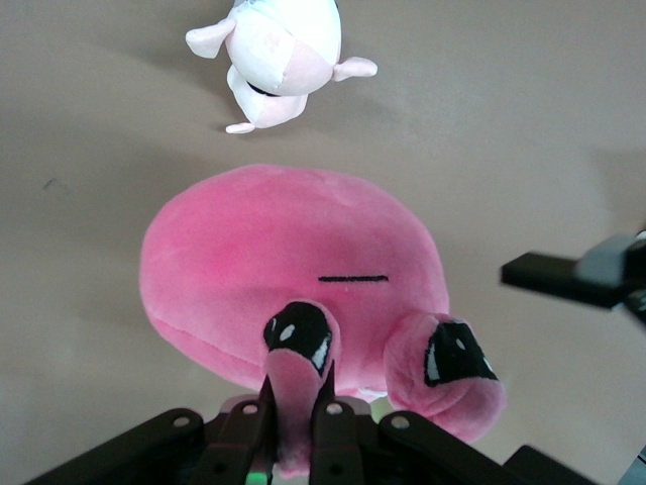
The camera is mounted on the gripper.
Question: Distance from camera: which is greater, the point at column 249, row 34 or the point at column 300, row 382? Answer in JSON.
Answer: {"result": "point at column 249, row 34"}

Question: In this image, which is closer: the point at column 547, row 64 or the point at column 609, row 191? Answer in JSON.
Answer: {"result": "point at column 547, row 64"}

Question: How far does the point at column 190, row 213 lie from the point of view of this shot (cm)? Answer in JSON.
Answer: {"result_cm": 20.3}

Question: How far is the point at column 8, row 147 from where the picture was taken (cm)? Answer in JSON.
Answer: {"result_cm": 43.5}

